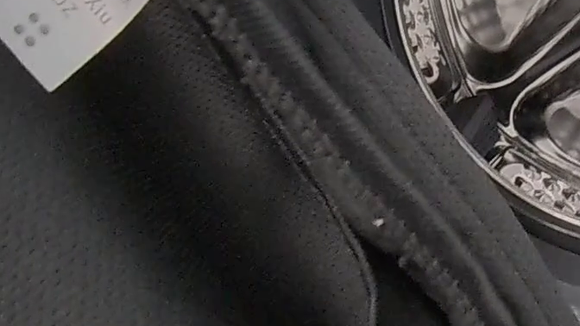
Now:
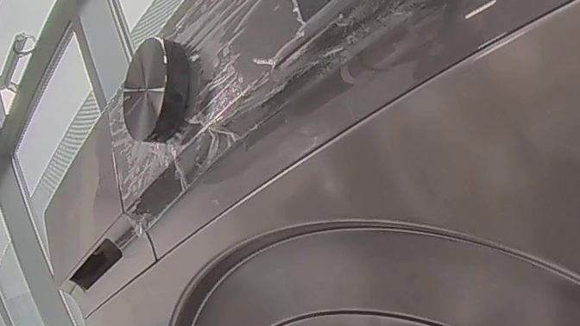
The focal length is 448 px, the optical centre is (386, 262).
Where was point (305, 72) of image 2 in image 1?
out of view
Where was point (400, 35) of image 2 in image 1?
out of view
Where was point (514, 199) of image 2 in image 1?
out of view
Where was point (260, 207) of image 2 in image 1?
out of view
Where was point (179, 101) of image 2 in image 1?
out of view
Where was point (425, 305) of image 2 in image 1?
out of view
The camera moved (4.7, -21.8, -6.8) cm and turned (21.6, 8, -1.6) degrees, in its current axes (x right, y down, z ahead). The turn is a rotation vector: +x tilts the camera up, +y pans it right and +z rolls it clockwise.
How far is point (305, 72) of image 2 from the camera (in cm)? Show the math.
Same point in image 1: out of view, so can't triangulate
Depth ≈ 17.5 cm
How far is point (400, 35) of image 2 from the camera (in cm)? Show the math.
Same point in image 1: out of view, so can't triangulate
Depth ≈ 15.2 cm
